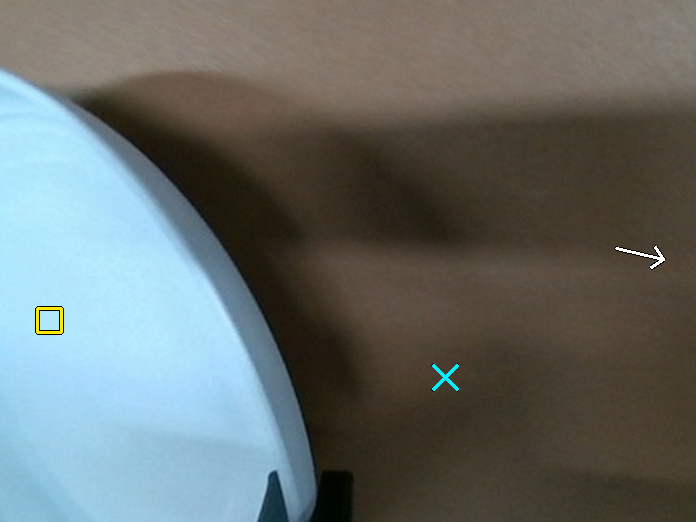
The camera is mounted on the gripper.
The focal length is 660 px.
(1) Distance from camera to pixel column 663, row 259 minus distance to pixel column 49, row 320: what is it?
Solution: Around -2.9 inches
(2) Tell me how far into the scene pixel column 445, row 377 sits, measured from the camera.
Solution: Around 6.4 inches
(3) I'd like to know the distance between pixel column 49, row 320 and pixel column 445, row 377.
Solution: Around 5.0 inches
